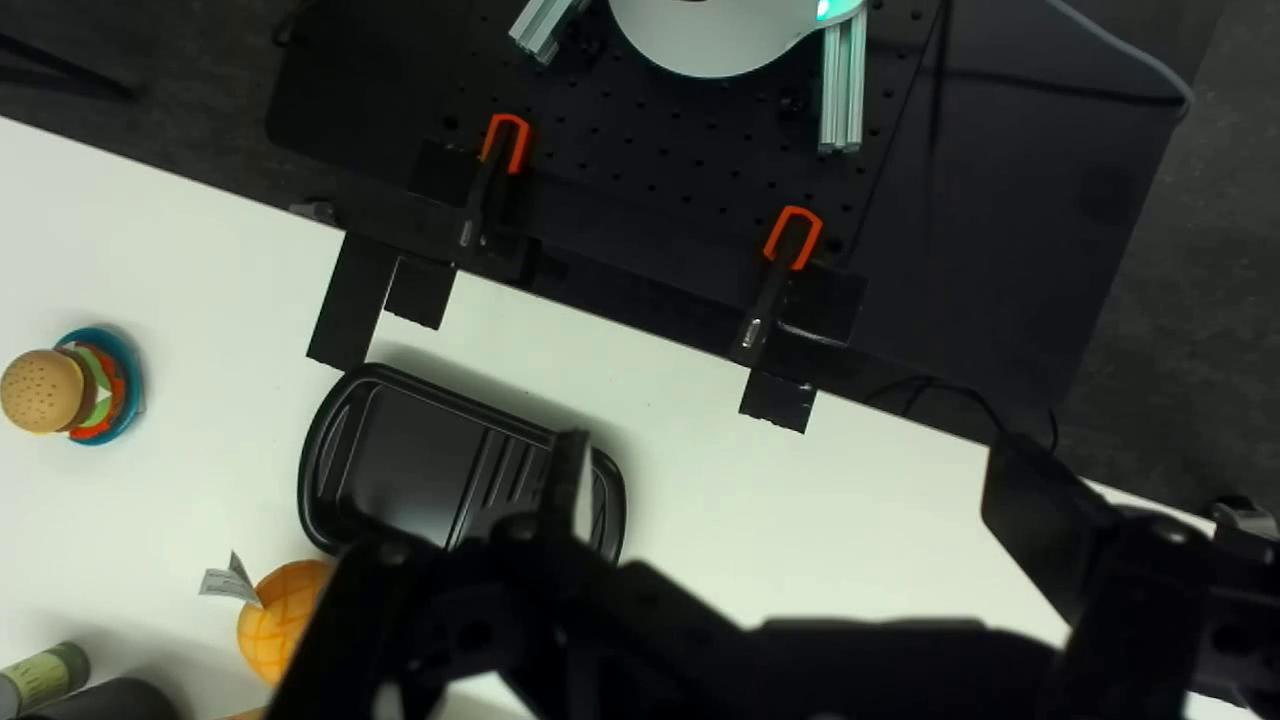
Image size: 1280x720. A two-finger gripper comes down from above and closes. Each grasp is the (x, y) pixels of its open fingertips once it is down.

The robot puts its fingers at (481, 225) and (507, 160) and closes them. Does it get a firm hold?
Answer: No

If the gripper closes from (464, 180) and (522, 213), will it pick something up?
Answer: Yes

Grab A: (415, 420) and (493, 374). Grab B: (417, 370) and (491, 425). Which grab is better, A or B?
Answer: A

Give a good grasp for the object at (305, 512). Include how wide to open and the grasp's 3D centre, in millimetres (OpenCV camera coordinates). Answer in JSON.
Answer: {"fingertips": [[370, 351], [396, 403]], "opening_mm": 47, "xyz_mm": [-205, 12, 582]}

